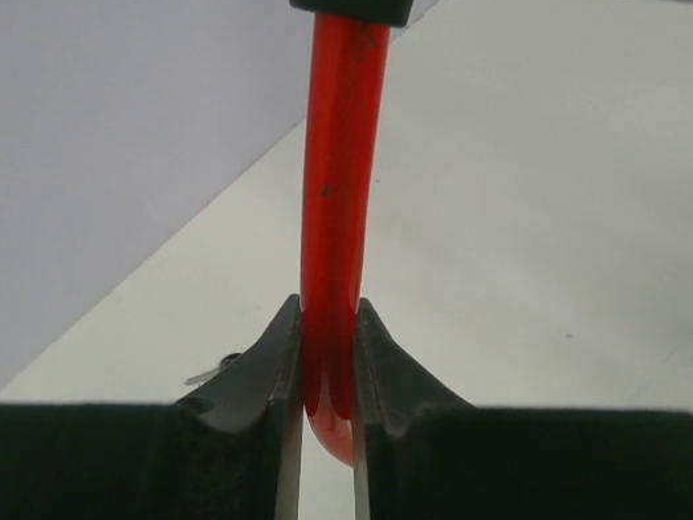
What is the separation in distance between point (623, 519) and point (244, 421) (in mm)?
45

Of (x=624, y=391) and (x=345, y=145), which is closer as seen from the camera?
(x=345, y=145)

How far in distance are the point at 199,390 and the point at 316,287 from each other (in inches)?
1.25

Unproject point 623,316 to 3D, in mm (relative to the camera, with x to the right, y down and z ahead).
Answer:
(191, 39, 355)

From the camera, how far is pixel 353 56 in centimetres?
8.3

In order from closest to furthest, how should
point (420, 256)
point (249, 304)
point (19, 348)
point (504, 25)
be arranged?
1. point (420, 256)
2. point (249, 304)
3. point (19, 348)
4. point (504, 25)

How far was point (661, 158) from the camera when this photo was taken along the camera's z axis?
1.351 ft

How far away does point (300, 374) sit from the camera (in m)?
0.105

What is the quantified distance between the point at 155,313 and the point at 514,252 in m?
0.358

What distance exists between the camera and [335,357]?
11.4 centimetres

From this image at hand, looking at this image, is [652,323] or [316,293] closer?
[316,293]

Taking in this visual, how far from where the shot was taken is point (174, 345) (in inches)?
19.57

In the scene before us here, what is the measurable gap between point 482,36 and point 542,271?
330 millimetres

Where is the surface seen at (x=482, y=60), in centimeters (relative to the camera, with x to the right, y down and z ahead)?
(15.2, -22.2, 56.5)

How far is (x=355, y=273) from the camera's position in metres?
0.107

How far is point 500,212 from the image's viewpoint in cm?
44.2

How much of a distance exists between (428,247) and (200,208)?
0.948 feet

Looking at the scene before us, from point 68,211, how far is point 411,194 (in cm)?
34.0

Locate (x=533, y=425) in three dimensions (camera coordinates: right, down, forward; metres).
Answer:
(0.012, 0.011, 0.035)

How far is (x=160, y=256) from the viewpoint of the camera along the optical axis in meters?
0.579

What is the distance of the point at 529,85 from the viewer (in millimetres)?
514

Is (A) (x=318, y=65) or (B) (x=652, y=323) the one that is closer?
(A) (x=318, y=65)

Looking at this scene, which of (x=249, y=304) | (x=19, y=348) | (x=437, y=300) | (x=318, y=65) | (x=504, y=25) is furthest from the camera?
(x=504, y=25)
